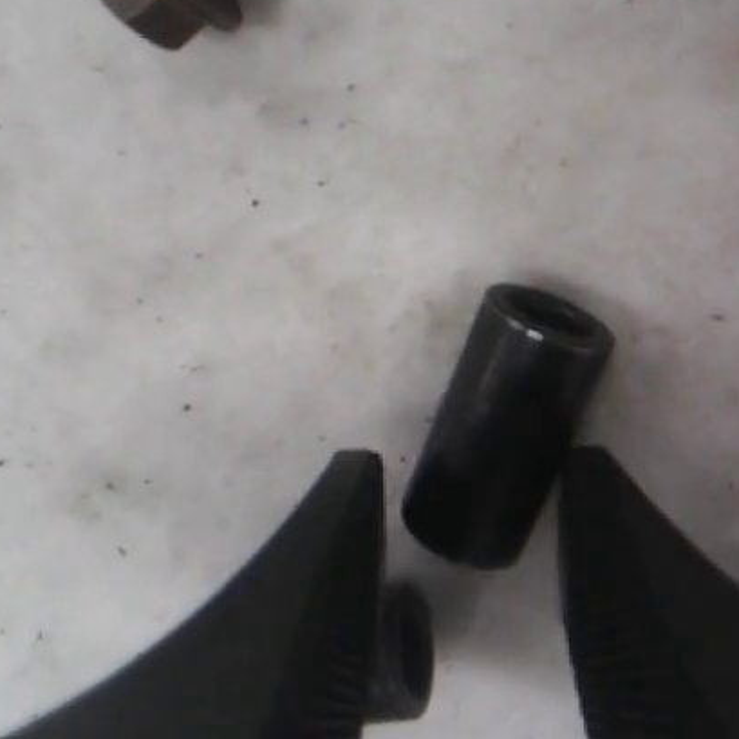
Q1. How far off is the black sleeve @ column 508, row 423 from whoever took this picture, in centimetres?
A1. roughly 10.8 centimetres

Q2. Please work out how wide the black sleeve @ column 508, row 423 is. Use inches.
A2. roughly 0.7 inches

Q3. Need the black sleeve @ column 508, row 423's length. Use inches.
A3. roughly 1.4 inches

